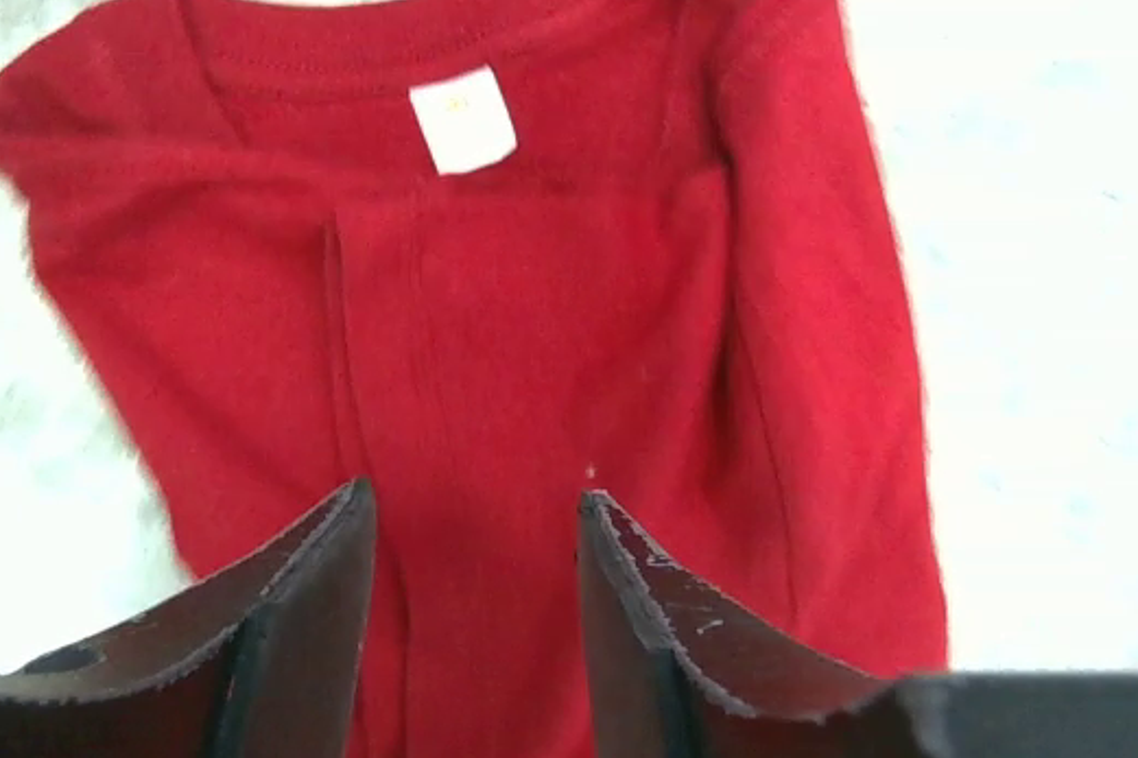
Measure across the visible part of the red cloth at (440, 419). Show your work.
Physical size: about 23.5 cm
Edge pixels: (178, 540), (887, 215)
Size in pixels = sqrt((887 - 178)^2 + (540 - 215)^2) = 780 px
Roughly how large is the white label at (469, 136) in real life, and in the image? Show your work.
Physical size: about 2.8 cm
Edge pixels: (449, 79), (481, 167)
Size in pixels = sqrt((481 - 449)^2 + (167 - 79)^2) = 94 px
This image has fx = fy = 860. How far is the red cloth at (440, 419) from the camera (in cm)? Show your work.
Distance = focal length * physical size / size in pixels = 860 * 23.5 / 780 = 25.9 cm
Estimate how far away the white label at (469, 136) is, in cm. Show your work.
Distance = focal length * physical size / size in pixels = 860 * 2.8 / 94 = 25.6 cm
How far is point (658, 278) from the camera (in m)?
0.263
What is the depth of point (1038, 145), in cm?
32.7
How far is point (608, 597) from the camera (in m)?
0.101
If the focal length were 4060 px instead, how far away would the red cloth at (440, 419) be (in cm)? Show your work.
Distance = focal length * physical size / size in pixels = 4060 * 23.5 / 780 = 122.3 cm
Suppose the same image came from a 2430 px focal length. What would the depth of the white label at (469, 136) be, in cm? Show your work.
Distance = focal length * physical size / size in pixels = 2430 * 2.8 / 94 = 72.4 cm
